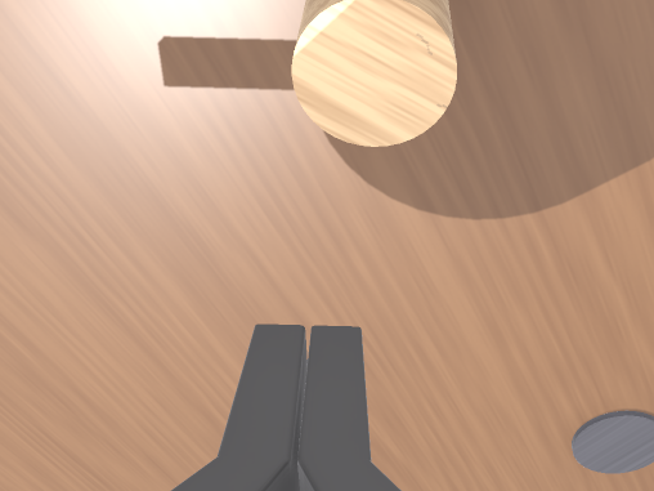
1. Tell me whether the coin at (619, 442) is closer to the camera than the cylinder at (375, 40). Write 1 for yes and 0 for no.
0
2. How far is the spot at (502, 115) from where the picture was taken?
15.0 cm.
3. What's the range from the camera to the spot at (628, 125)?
14.9 cm.
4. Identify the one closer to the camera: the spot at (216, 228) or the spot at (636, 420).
The spot at (216, 228).
